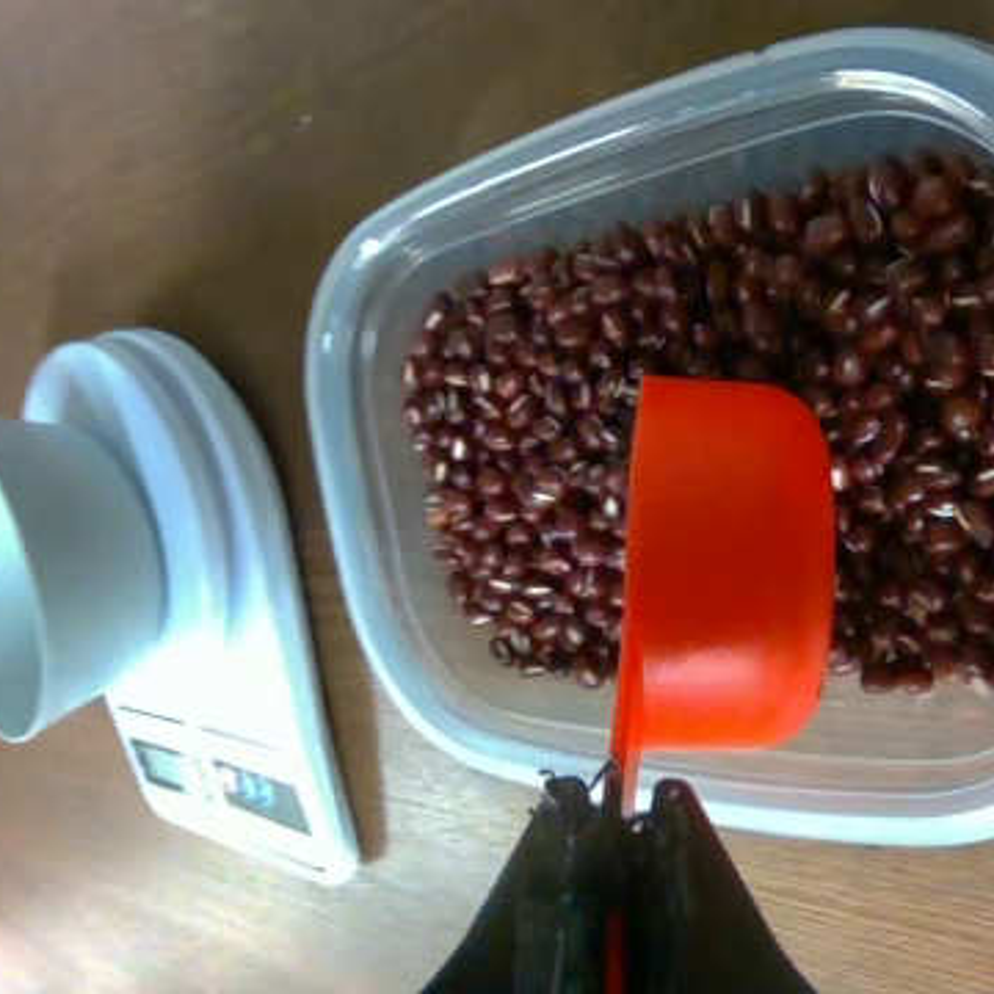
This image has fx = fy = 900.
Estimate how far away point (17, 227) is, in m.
0.436
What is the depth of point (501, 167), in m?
0.152
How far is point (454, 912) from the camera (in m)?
0.328
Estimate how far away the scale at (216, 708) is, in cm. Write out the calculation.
True size ~ 22.2 cm
Edge pixels: (116, 333), (271, 863)
Apparent size = sqrt((271 - 116)**2 + (863 - 333)**2) = 552 px
Depth = focal length * true size / apparent size = 900 * 22.2 / 552 = 36.2 cm
